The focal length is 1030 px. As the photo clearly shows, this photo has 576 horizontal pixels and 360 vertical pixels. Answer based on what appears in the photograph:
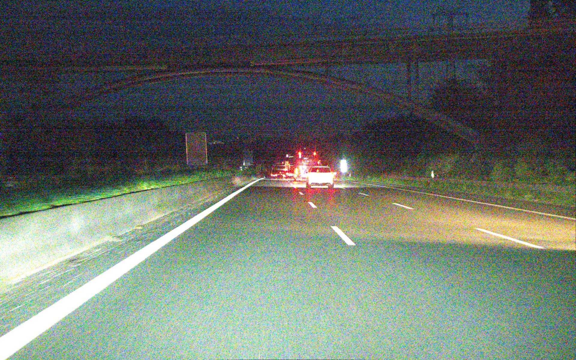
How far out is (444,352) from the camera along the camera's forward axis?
834cm

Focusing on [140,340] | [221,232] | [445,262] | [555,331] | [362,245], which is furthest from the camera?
[221,232]

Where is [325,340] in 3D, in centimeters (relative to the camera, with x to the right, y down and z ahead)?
(35, 141, 893)

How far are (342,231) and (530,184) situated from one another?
30330 mm

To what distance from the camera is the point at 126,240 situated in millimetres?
20033

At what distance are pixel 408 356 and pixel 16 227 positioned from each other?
22.5 feet

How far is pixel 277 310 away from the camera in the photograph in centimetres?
1075

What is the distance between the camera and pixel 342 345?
8.66m

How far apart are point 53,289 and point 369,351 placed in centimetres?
518

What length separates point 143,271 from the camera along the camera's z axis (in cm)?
1439

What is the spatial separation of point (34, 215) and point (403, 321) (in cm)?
646

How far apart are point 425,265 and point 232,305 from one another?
5.33 m

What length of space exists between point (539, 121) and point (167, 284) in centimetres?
5713

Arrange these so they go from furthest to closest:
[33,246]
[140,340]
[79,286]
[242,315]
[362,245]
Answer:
1. [362,245]
2. [33,246]
3. [79,286]
4. [242,315]
5. [140,340]

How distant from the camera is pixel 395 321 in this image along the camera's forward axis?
10.2 m

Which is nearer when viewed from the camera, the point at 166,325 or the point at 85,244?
the point at 166,325

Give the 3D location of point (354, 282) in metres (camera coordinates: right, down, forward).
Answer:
(0.88, 1.36, 13.30)

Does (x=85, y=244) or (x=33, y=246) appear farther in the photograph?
(x=85, y=244)

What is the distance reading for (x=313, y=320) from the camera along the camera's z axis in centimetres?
1003

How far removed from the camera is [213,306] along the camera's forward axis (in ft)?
35.8

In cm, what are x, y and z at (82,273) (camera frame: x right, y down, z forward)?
(-280, 133, 1414)

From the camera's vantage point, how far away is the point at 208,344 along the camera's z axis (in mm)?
8769

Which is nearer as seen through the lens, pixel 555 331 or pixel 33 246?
pixel 555 331
